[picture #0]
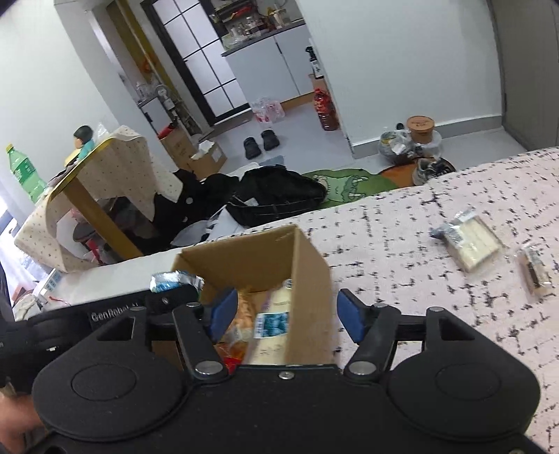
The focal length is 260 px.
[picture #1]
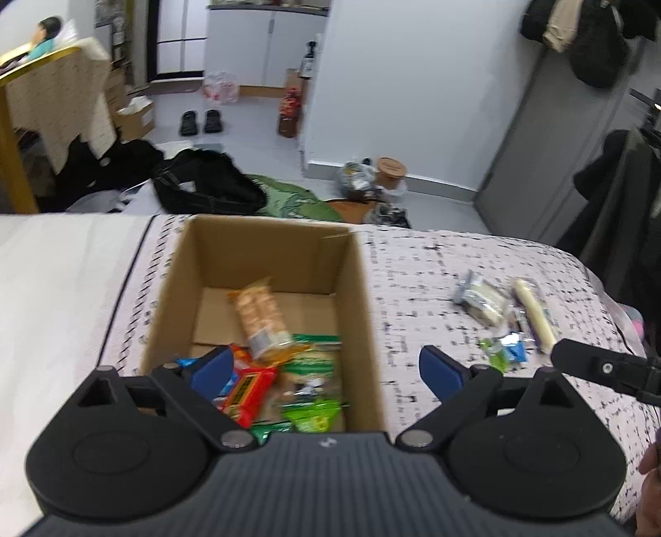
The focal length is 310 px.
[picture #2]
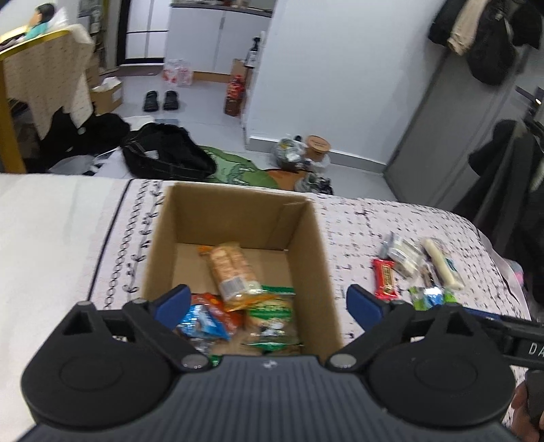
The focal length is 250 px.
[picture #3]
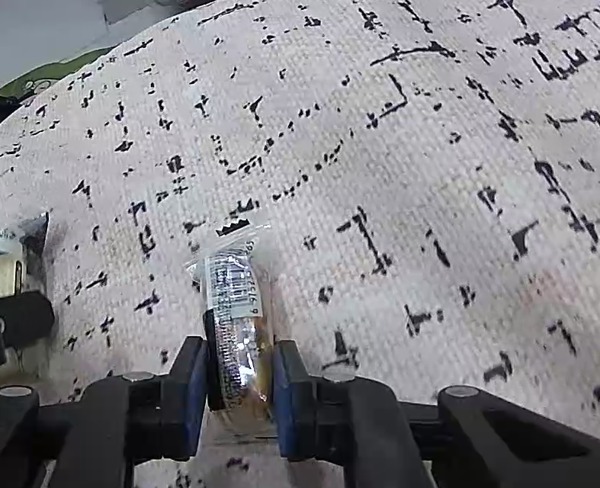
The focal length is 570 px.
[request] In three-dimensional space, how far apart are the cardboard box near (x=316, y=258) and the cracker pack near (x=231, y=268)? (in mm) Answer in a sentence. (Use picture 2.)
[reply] The segment joining the cardboard box near (x=316, y=258) and the cracker pack near (x=231, y=268) has a length of 90mm.
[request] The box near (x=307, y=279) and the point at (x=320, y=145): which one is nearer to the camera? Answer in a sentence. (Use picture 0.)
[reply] Depth-wise, of the box near (x=307, y=279) and the point at (x=320, y=145), the nearer is the box near (x=307, y=279).
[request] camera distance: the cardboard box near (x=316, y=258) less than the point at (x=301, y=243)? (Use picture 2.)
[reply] yes
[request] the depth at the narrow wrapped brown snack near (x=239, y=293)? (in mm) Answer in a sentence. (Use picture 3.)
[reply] The narrow wrapped brown snack near (x=239, y=293) has a depth from the camera of 147mm.
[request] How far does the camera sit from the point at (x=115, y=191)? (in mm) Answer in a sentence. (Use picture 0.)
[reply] Looking through the camera, the point at (x=115, y=191) is about 1031mm away.
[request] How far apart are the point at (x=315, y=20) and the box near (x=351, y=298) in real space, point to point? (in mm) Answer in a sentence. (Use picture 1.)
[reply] The segment joining the point at (x=315, y=20) and the box near (x=351, y=298) has a length of 2328mm.
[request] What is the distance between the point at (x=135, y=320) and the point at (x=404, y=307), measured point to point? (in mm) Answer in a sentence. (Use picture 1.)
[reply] The point at (x=404, y=307) lies at a distance from the point at (x=135, y=320) of about 309mm.
